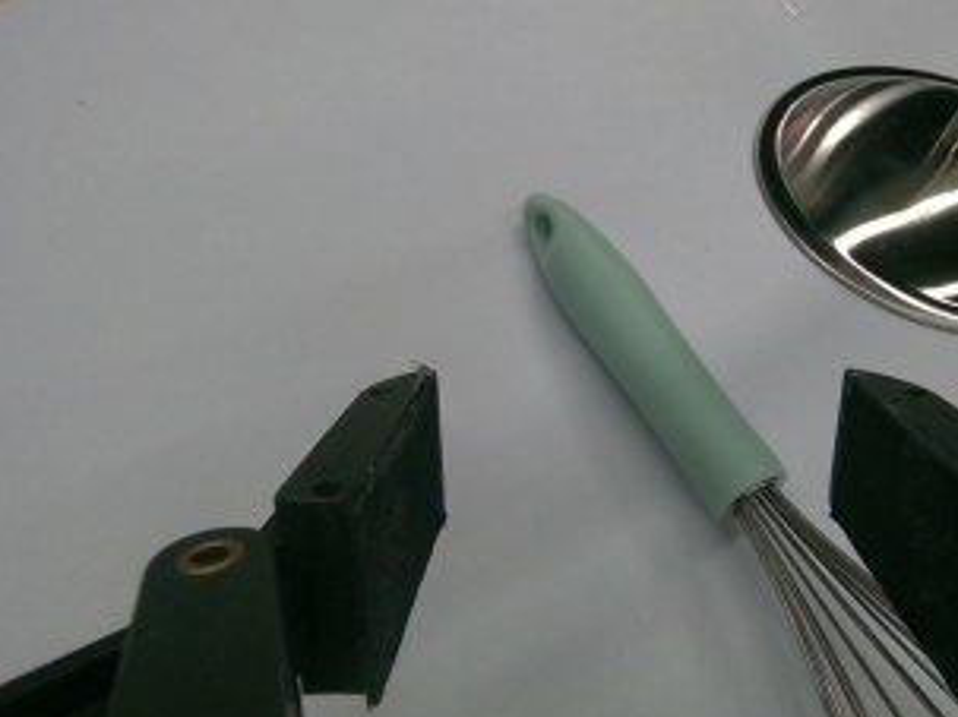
How wide is the mint-green handle where the fingers would close on it? 2.2cm
Let me know the depth of the mint-green handle. 17.6cm
